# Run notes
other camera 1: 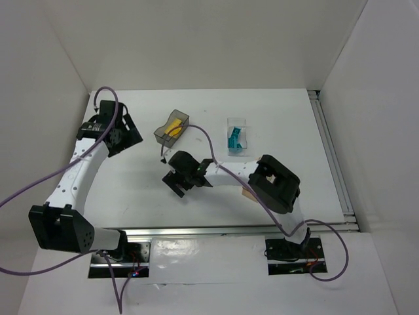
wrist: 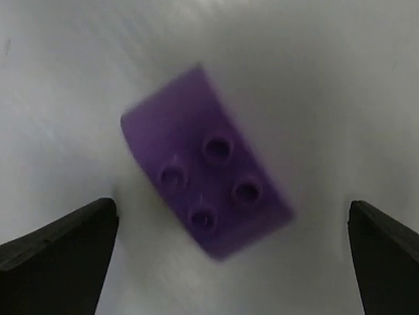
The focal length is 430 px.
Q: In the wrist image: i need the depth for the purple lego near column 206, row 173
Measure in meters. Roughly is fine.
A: 0.13 m
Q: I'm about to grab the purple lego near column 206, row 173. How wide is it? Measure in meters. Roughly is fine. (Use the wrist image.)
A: 0.03 m
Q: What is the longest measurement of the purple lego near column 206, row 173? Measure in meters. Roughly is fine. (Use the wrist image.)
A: 0.06 m
